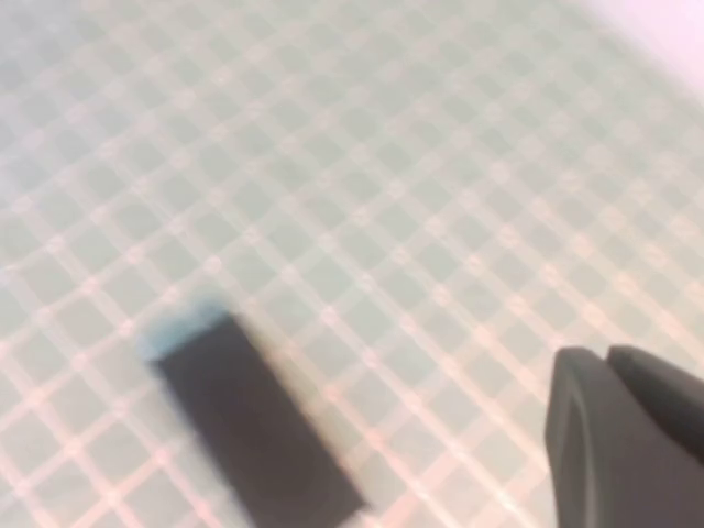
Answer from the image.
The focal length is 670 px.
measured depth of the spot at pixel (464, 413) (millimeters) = 517
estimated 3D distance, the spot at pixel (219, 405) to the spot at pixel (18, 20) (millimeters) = 432
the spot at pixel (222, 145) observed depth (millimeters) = 593
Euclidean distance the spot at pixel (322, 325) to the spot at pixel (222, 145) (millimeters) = 189
